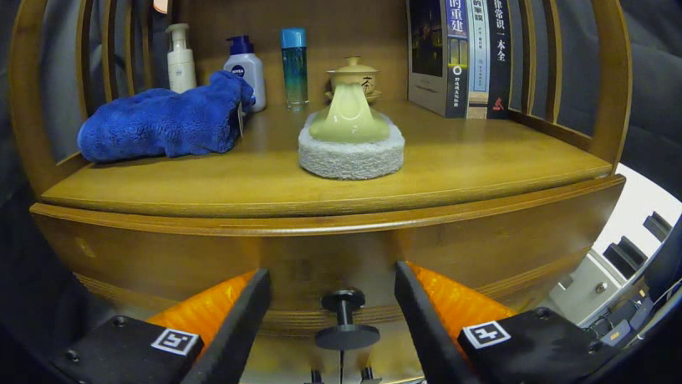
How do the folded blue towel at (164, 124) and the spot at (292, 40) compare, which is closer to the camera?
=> The folded blue towel at (164, 124)
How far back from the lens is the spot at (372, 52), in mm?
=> 413 millimeters
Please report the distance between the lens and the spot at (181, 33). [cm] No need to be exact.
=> 30 centimeters
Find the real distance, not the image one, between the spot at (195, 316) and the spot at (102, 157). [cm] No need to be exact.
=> 21 centimeters
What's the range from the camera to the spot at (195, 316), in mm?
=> 91 millimeters
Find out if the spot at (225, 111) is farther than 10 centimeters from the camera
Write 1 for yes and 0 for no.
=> 1
